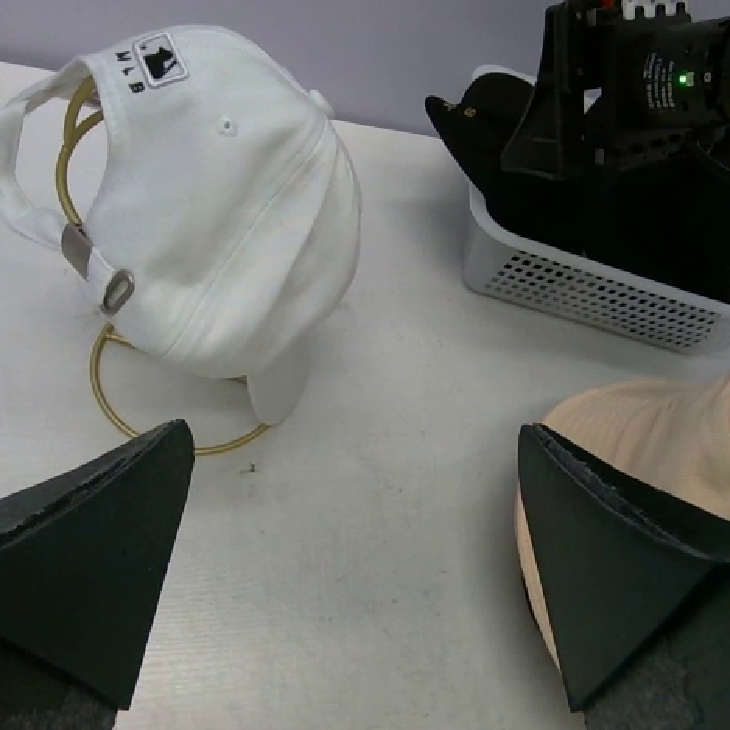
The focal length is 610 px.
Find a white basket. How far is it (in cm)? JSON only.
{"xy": [508, 266], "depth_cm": 53.5}
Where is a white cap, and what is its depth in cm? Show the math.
Location: (223, 217)
Opposite edges: (67, 65), (325, 316)
Size in pixels = √((325 - 67)² + (316 - 65)²) = 360 px
Real size ≈ 16.3 cm
Distance from the camera = focal length × real size / size in pixels = 610 × 16.3 / 360 = 27.6 cm
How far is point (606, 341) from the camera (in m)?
0.61
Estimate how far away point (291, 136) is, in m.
0.27
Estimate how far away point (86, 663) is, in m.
0.10
